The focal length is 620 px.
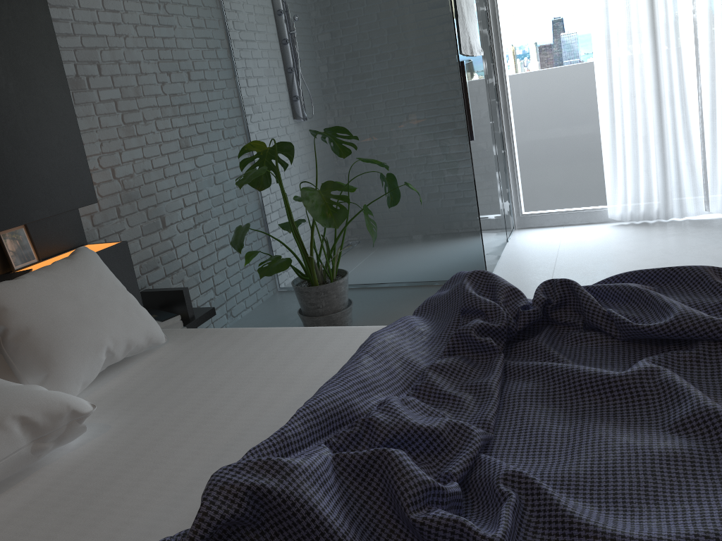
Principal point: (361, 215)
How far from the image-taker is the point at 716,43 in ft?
12.9

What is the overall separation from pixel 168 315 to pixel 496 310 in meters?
1.72

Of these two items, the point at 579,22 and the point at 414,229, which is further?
the point at 579,22

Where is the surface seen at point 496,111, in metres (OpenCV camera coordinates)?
(0.96, -0.73, 4.40)

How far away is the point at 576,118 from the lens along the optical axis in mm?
4423

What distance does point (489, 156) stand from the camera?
4007 millimetres

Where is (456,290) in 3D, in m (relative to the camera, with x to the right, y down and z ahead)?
(0.27, 0.21, 1.73)

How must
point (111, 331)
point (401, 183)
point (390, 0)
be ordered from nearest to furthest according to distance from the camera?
point (111, 331)
point (390, 0)
point (401, 183)

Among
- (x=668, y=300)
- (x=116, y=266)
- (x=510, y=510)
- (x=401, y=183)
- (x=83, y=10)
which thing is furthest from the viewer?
(x=401, y=183)

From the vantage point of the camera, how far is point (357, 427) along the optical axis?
1161 millimetres

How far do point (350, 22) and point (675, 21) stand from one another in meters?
2.08

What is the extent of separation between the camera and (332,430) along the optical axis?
1.16 metres

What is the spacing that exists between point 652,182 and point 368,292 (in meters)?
2.10

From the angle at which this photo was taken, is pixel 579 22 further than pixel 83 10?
Yes

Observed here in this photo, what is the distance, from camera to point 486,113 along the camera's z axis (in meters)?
4.02

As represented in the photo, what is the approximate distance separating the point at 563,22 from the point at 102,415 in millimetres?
3828

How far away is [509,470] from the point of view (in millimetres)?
1014

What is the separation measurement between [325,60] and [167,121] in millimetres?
989

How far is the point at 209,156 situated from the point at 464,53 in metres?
1.56

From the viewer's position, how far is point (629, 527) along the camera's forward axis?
894 millimetres

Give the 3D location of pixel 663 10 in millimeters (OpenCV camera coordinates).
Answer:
(1924, -1305, 3967)

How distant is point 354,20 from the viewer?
3.54 m

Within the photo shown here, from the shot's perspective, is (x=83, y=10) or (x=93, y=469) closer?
(x=93, y=469)
